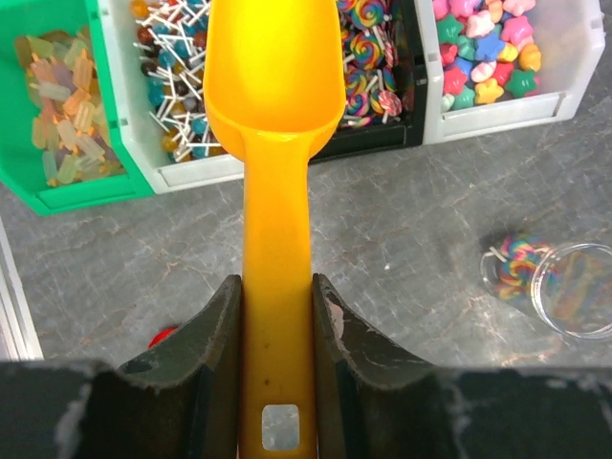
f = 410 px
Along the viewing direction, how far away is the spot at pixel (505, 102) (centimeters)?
33.7 centimeters, roughly.

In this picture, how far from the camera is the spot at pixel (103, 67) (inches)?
It's roughly 12.7 inches from the lens.

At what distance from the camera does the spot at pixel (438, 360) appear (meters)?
The camera is 0.393 meters from the spot at pixel (438, 360).

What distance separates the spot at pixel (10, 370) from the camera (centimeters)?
It's 3.3 centimeters away.

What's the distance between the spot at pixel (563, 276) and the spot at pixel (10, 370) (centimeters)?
I'd say 31.1 centimeters.

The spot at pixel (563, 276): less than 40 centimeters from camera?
yep

